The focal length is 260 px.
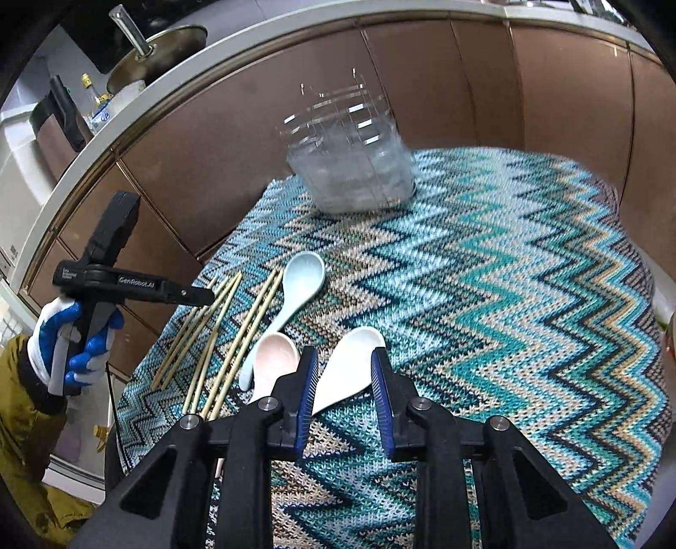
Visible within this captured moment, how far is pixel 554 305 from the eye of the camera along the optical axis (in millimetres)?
161

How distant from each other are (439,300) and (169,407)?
322 millimetres

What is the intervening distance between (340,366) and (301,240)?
19.2 cm

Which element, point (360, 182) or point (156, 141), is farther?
point (156, 141)

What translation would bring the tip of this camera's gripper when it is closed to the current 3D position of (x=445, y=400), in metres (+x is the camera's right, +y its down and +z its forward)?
(0.068, 0.041, 0.028)

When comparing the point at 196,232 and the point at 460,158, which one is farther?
the point at 196,232

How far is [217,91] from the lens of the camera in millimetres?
336

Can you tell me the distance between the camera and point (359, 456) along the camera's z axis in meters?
0.15

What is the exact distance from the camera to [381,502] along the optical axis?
12.5cm

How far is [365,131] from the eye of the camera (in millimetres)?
218

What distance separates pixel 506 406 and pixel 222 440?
167mm

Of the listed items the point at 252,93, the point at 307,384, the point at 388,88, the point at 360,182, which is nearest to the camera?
the point at 307,384

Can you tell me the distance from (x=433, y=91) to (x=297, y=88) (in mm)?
342

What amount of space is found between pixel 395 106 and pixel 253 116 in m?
0.32

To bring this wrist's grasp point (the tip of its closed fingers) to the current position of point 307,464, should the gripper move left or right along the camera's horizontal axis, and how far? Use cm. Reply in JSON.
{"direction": "left", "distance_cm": 2.8}

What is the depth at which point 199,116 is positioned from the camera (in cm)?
35.3

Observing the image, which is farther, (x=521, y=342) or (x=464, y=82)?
(x=464, y=82)

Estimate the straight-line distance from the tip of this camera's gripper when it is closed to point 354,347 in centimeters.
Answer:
7.7

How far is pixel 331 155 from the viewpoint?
26.2 cm

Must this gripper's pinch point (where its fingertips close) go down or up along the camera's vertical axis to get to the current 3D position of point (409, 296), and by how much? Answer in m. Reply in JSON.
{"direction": "up", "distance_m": 0.029}

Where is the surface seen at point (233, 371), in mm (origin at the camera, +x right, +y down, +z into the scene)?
(-111, 84, 235)

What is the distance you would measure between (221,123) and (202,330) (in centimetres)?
37.9

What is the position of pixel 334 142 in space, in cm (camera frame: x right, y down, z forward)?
(-1.1, -16.6, 26.5)

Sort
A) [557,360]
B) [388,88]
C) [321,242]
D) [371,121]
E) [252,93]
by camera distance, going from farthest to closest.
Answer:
[388,88]
[252,93]
[321,242]
[371,121]
[557,360]

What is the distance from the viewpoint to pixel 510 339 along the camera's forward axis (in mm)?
164

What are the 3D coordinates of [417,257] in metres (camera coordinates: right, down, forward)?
(0.072, -0.030, 0.247)

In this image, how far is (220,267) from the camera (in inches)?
14.88
